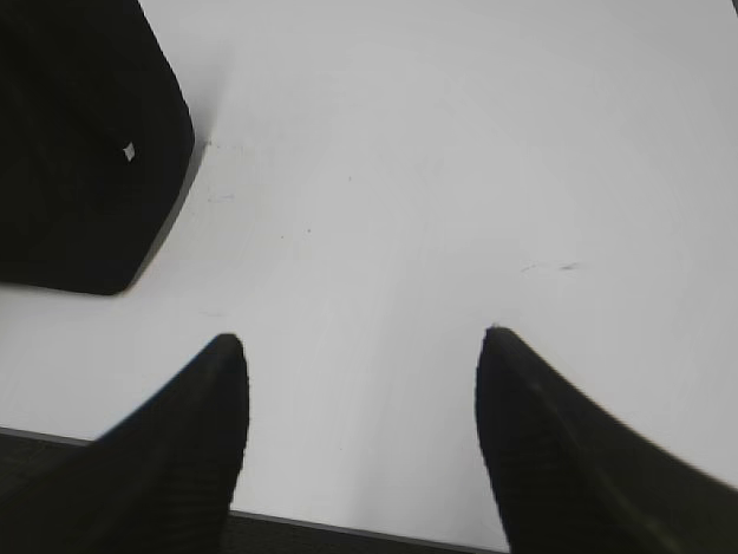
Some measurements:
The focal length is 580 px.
range delta pixel <221, 310> minus pixel <701, 508> (cm) ... 32.2
range delta pixel <531, 97> minus pixel <100, 138> (cm) ... 13.7
distance pixel <701, 508> to pixel <100, 138> (cm) ... 36.7
front-most of pixel <177, 30>, pixel <126, 207> ... pixel <126, 207>
real distance pixel <113, 406> to pixel <531, 97> (cm) ... 39.6
